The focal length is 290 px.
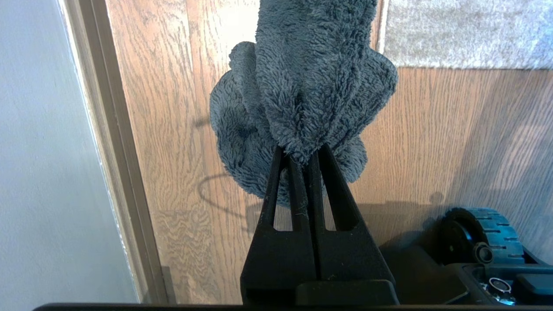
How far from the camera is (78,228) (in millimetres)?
392

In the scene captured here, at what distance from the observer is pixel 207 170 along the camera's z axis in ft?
1.71

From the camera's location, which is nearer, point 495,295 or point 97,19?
point 495,295

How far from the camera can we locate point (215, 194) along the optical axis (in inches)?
21.33

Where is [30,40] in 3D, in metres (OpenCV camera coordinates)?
(-0.266, -0.124, 0.309)

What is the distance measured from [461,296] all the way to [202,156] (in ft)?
1.41

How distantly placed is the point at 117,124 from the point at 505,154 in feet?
2.17

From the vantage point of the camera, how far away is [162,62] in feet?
1.47

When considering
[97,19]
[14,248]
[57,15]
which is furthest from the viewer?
[97,19]

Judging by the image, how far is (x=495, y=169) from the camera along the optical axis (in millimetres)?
511

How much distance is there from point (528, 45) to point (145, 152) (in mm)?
633

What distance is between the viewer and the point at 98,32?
397mm

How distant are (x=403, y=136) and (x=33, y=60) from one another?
0.52 metres

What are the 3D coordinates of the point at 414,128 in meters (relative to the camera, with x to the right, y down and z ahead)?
(0.235, -0.045, 0.484)

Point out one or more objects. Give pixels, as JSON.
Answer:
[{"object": "cloth", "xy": [303, 84]}]

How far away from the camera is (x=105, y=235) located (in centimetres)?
45.3

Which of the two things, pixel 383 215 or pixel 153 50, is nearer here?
pixel 153 50

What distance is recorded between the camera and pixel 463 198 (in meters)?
0.54
